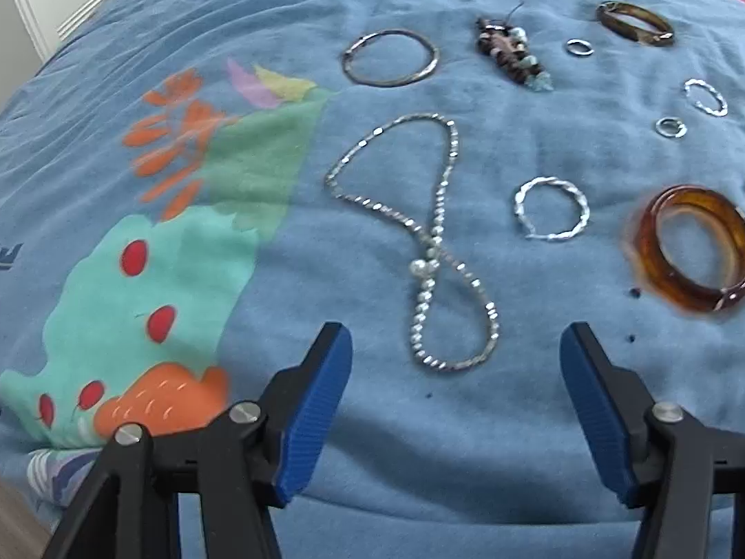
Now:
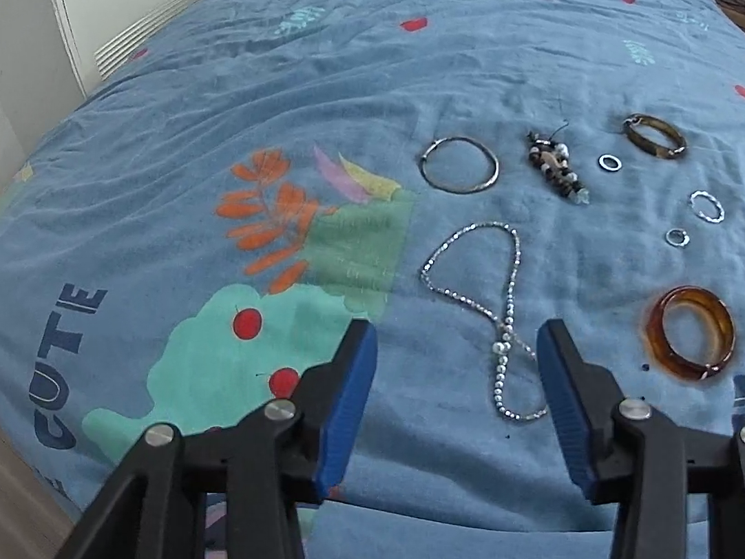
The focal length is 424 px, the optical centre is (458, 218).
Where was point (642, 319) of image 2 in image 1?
[627, 229]
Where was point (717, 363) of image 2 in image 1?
[735, 289]
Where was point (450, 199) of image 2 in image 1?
[374, 94]
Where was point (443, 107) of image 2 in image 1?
[377, 3]
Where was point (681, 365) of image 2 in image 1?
[687, 289]
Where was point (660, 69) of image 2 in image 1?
out of view
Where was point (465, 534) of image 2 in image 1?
[363, 534]
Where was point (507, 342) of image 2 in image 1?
[432, 260]
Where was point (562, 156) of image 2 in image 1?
[517, 40]
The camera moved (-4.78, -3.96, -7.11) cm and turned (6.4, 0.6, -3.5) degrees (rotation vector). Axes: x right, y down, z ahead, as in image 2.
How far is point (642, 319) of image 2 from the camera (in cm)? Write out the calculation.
In image 1: (627, 229)
Lens distortion: too large to triangulate
Depth ≈ 28.4 cm
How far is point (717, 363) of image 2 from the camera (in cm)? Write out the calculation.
In image 1: (735, 289)
Lens distortion: too large to triangulate
Depth ≈ 25.4 cm
